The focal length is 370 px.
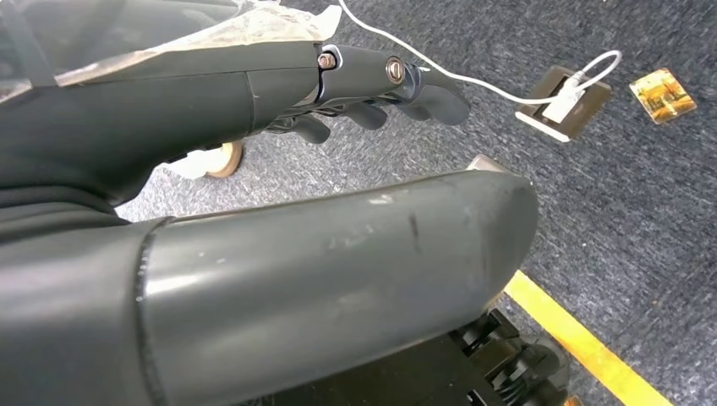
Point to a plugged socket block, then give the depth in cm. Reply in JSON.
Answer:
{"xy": [566, 103], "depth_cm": 50.9}

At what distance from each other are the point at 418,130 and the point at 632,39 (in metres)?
0.318

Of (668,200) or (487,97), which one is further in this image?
(487,97)

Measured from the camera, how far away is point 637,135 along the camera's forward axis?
45.8 centimetres

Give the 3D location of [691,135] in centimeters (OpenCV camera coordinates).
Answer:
(39.3, -7.6, 42.8)

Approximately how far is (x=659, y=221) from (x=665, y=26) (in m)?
0.250

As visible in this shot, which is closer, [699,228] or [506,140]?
[699,228]

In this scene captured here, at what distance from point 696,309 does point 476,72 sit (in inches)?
16.66

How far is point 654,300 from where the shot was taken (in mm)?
423

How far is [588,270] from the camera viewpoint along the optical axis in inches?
18.26

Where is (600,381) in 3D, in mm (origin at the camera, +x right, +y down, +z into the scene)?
(292, 219, 436)

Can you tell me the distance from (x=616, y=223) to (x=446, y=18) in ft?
1.427

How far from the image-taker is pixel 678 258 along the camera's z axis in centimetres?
41.7

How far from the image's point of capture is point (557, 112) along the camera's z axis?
0.514 metres

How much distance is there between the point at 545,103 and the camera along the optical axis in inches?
20.69

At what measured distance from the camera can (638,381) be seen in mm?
417

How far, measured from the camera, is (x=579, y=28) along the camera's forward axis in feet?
1.692
